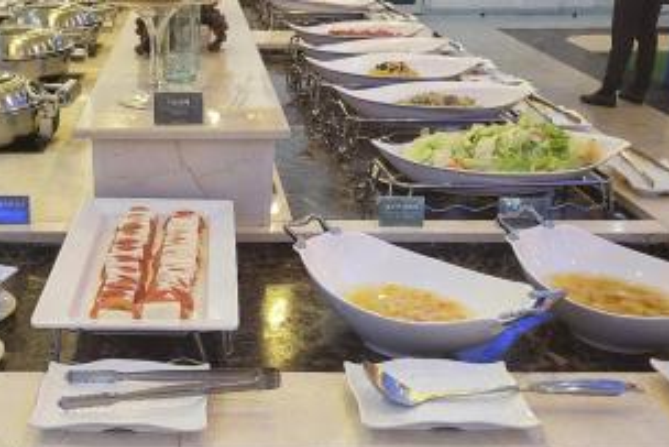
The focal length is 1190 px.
Q: Straight-line distance, the white ceramic bowl located at (494, 177) to the white rectangular platter located at (91, 256)?
A. 69 centimeters
B. 33 centimeters
C. 145 centimeters
A: A
Q: Could you tell me how far apart the serving spoon located at (538, 386) and the metal tong located at (174, 384) really are?
A. 142 centimeters
B. 255 centimeters
C. 79 centimeters
D. 44 centimeters
A: D
Q: Would you say the surface at (159, 192) or the salad bowl located at (414, 271) is farther from the camera?
A. the salad bowl located at (414, 271)
B. the surface at (159, 192)
A: B
Q: How far is the metal tong located at (174, 384) from where the picture was taken?
A. 87 centimeters
B. 144 centimeters
C. 52 centimeters
A: B
Q: Tell me the distance from the viewpoint to the white ceramic bowl located at (494, 177).
A. 302 centimeters
B. 195 centimeters
A: B
Q: How far off is the white rectangular platter located at (91, 256) from whoever took this picture?
A. 903 centimeters
B. 174 centimeters
C. 301 centimeters
D. 521 centimeters
A: B
Q: How far into the scene is the serving spoon located at (538, 386), counting from the camera?
A. 67 centimeters
B. 144 centimeters
C. 313 centimeters
D. 31 centimeters
A: B
Q: What distance is the surface at (174, 393) from the camera at?
A. 244 centimeters
B. 82 centimeters
C. 142 centimeters
D. 48 centimeters
A: C
